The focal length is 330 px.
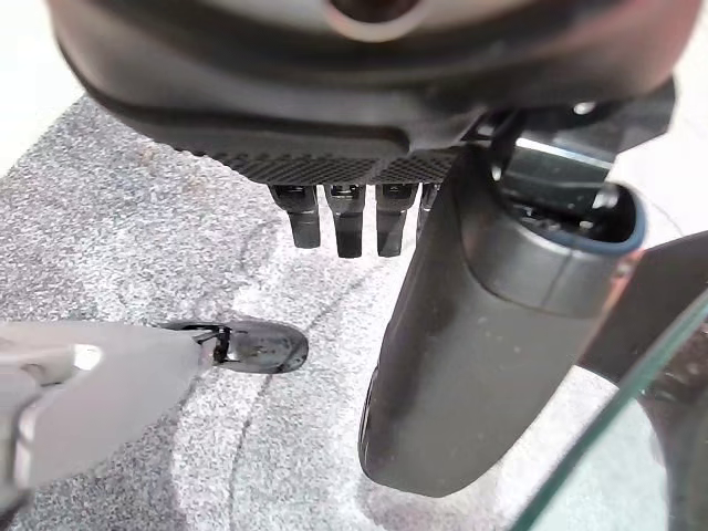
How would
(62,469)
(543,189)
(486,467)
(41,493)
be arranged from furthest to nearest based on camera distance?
(41,493) → (62,469) → (486,467) → (543,189)

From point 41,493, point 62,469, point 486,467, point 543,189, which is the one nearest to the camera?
point 543,189

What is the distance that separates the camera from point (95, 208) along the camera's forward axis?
0.445 m

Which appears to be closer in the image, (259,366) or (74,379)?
(74,379)

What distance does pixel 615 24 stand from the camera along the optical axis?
39 millimetres

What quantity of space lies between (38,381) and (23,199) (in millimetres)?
434

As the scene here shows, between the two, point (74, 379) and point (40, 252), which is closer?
point (74, 379)

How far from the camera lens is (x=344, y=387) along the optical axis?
48.6cm

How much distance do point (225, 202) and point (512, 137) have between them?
0.496 meters

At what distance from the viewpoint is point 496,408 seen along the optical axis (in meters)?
0.066

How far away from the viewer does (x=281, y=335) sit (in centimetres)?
46.2

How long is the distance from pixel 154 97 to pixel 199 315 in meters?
0.460

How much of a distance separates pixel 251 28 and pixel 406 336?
0.054 meters

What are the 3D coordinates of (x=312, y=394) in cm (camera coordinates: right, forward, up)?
(-8.0, 47.6, -16.1)

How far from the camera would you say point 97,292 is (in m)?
0.432

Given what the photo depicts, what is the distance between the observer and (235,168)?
0.089m

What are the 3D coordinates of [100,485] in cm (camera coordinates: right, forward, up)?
(-33.3, 41.4, -25.3)

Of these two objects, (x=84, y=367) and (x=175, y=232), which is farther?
(x=175, y=232)

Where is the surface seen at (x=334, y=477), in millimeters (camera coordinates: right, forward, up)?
(-48, 466, -272)

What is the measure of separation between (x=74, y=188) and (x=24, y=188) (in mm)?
57

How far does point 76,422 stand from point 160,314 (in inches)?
12.66

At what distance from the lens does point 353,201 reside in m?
0.153

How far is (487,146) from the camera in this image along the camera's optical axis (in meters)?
0.061
